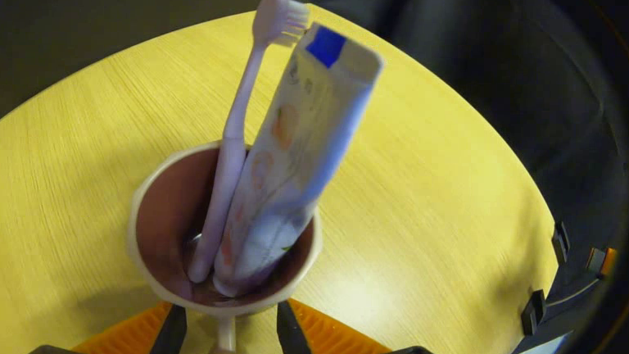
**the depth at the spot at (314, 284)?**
It's 18.2 centimetres away.

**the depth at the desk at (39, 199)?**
It's 13.4 centimetres away.

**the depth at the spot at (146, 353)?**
It's 6.4 centimetres away.

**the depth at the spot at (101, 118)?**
It's 19.0 centimetres away.

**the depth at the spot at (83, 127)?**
It's 18.0 centimetres away.

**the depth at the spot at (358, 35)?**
It's 39.4 centimetres away.

